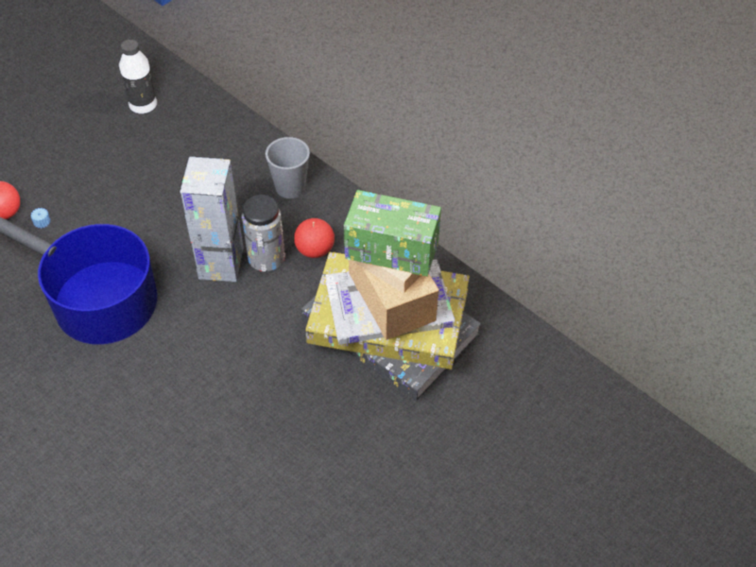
Q1. Is the cup at (288, 165) in front of the box at (392, 232), as seen from the camera? True or false?
A1. False

Q2. Need the farther of pixel (211, 267) and pixel (753, 295) from the camera.
A2. Pixel (753, 295)

Q3. Depth to pixel (144, 107), please. Report lengths in meters. Round it.
A3. 2.0 metres

